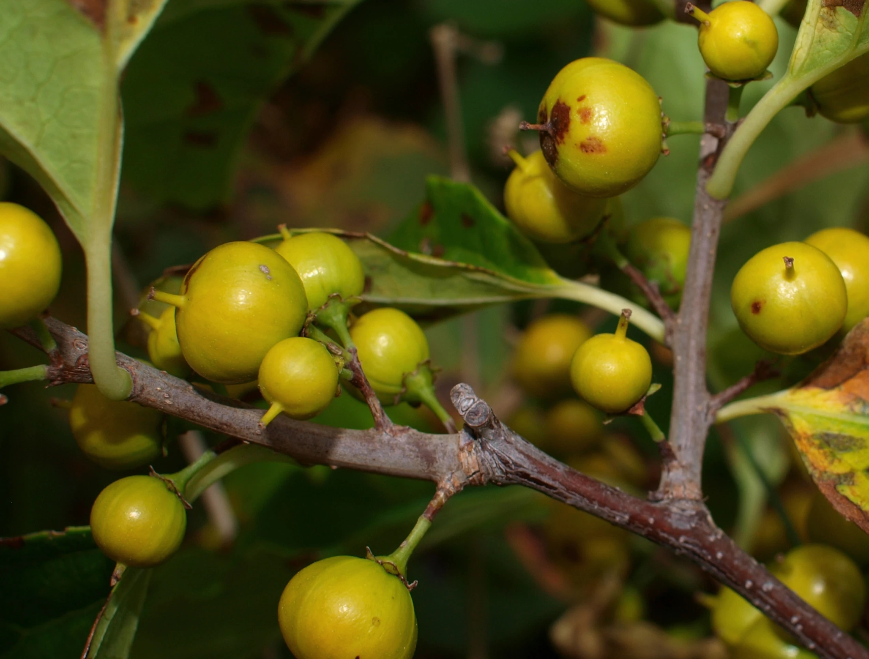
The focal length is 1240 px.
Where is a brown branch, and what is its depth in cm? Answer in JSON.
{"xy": [695, 320], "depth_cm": 7.9}
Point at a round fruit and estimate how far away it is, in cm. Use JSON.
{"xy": [235, 309], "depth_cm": 6.7}
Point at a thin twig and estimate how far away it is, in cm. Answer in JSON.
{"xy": [741, 386], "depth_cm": 7.9}
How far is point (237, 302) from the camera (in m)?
0.07
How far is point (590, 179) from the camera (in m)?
0.07
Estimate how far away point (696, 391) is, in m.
0.08
